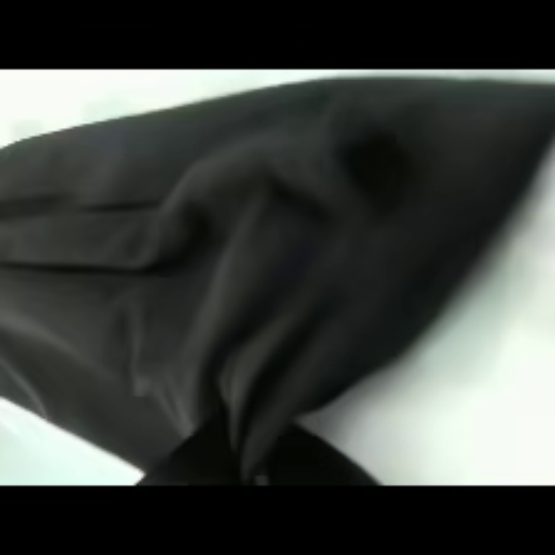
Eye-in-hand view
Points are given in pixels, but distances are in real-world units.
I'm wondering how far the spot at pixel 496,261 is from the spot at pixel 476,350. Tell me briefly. They're about 28 mm apart.
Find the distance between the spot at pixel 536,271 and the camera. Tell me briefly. 157 mm, roughly.
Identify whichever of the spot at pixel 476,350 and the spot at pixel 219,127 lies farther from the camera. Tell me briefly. Looks like the spot at pixel 219,127.
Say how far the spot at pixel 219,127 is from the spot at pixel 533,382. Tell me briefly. I'd say 132 mm.
